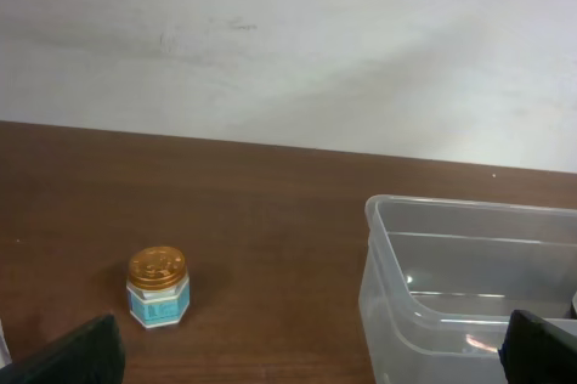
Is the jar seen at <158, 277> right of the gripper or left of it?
left
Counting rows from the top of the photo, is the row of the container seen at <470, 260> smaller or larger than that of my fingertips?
smaller
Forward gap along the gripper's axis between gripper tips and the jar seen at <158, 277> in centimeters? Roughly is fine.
15
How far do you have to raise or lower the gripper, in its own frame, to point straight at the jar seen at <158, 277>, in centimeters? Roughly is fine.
down: 10
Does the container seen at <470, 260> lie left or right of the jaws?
right
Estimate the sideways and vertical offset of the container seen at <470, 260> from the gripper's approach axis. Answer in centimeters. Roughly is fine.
right: 14, down: 13
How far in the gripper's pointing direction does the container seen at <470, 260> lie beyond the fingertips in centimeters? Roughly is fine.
22
